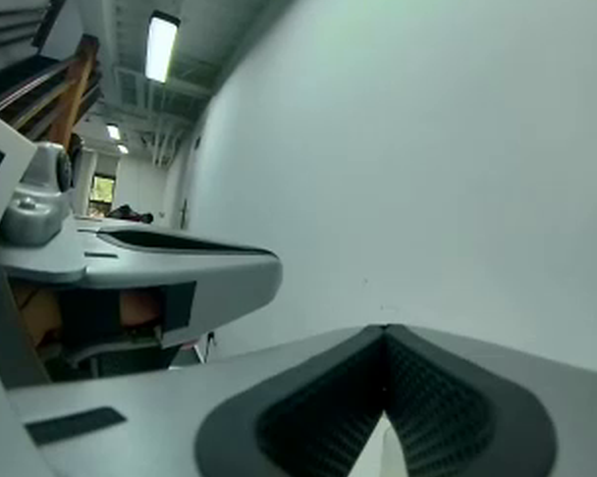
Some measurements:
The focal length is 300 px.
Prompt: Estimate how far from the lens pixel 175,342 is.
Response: 16.5 cm.

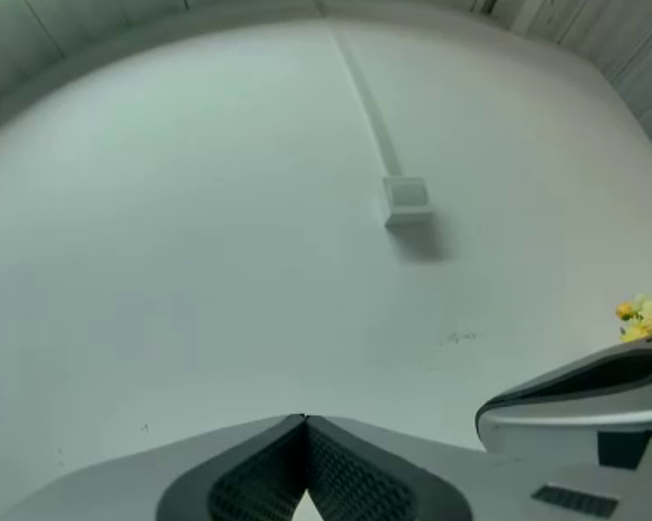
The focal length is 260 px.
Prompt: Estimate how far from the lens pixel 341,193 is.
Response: 51.5 cm.

